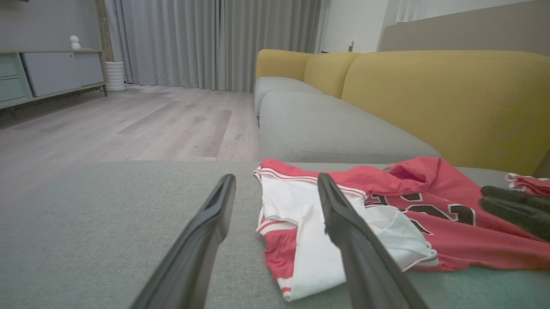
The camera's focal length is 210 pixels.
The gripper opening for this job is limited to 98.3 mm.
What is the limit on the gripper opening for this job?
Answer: The gripper opening is limited to 98.3 mm.
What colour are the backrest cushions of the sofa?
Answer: Mustard yellow.
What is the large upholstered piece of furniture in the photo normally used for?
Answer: It is normally used for sitting or reclining on.
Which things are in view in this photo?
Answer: A sofa, a red and white garment, gripper fingers, curtains, a low cabinet and a wooden floor are in view.
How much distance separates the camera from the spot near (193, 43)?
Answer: Close to 10 ft.
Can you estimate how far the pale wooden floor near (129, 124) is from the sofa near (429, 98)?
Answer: Roughly 6 ft in a straight line.
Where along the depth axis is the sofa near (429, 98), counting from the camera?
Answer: It's roughly 3 ft from the lens.
